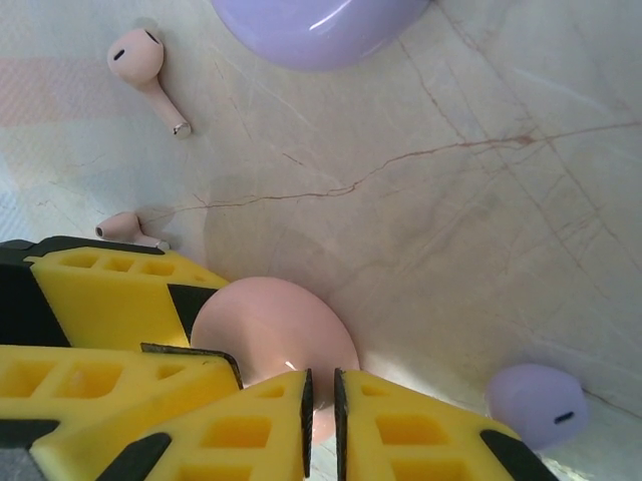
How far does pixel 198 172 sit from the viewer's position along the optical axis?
0.413 ft

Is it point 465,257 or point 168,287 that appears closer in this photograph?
point 465,257

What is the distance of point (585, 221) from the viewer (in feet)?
0.203

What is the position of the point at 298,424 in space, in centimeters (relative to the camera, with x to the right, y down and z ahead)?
(-0.3, 3.1, 6.6)

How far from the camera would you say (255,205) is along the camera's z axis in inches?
4.44

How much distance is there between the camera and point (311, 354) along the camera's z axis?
0.310 ft

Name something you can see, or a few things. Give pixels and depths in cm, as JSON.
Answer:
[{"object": "pink case", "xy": [271, 336], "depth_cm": 9.7}, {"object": "purple earbud", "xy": [540, 401], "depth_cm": 6.9}]

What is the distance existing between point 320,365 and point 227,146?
65 millimetres

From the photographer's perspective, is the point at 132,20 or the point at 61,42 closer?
the point at 132,20

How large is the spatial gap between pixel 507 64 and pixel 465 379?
2.50 inches

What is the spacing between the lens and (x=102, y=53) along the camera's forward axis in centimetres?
13.9

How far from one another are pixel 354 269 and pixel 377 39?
52mm

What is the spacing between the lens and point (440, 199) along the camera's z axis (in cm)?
7.6

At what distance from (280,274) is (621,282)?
3.16 inches

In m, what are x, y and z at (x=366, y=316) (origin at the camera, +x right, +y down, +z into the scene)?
(0.013, 0.019, 0.099)

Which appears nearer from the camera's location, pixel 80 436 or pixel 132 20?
pixel 80 436

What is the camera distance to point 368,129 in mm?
81

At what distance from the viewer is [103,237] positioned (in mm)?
155
